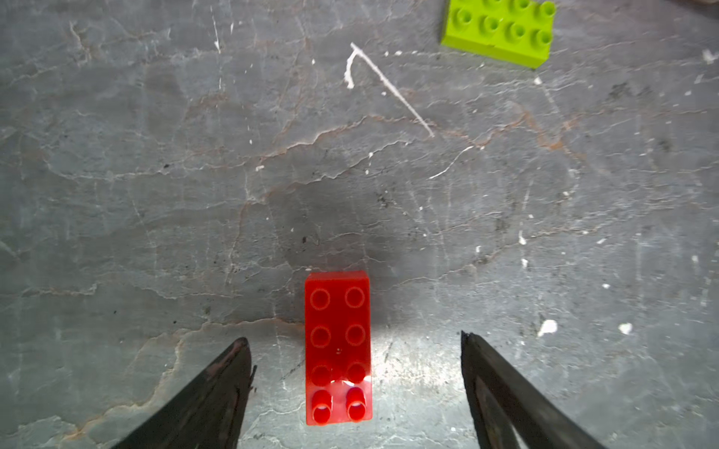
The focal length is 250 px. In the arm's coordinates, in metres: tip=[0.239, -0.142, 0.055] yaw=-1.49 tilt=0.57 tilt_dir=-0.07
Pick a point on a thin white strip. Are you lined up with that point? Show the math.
Thin white strip: pixel (389, 85)
Spot straight below the gripper: (351, 334)
Gap right in the image ≈ 0.024 m
Gap up in the image ≈ 0.126 m
Image right, in the arm's axes = (cos(yaw), sin(yaw)) = (cos(-1.49), sin(-1.49)) = (0.081, -0.997)
Image up, in the arm's axes = (-sin(yaw), cos(yaw)) = (0.997, 0.081)
Move = gap right · image right + gap up · image up = 0.024 · (0.081, -0.997) + 0.126 · (0.997, 0.081) = (0.128, -0.014) m
Goal = tip + move = (0.239, -0.142) + (0.128, -0.014) = (0.367, -0.156) m
Distance to move = √(0.128² + (-0.014)²) = 0.129 m
Lined up (within 0.02 m)? 0.129 ≥ 0.02, so no
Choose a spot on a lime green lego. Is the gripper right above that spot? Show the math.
Lime green lego: pixel (500, 29)
Spot straight below the gripper: (351, 334)
Gap right in the image ≈ 0.088 m
Gap up in the image ≈ 0.154 m
Image right, in the arm's axes = (cos(yaw), sin(yaw)) = (cos(-1.49), sin(-1.49)) = (0.081, -0.997)
Image up, in the arm's axes = (-sin(yaw), cos(yaw)) = (0.997, 0.081)
Move = gap right · image right + gap up · image up = 0.088 · (0.081, -0.997) + 0.154 · (0.997, 0.081) = (0.161, -0.075) m
Goal = tip + move = (0.239, -0.142) + (0.161, -0.075) = (0.400, -0.217) m
Distance to move = √(0.161² + (-0.075)²) = 0.178 m
Lined up (within 0.02 m)? 0.178 ≥ 0.02, so no
